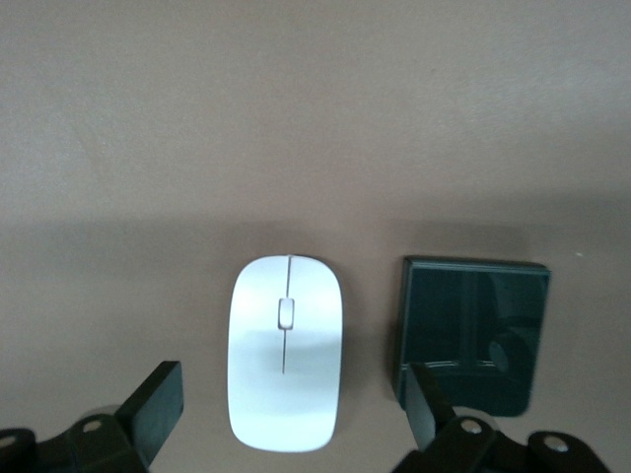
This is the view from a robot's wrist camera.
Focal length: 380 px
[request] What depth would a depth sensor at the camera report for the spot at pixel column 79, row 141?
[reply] 19.6 centimeters
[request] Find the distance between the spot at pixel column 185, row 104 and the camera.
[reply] 19.2 centimeters
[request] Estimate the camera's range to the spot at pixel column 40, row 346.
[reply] 21.4 centimeters
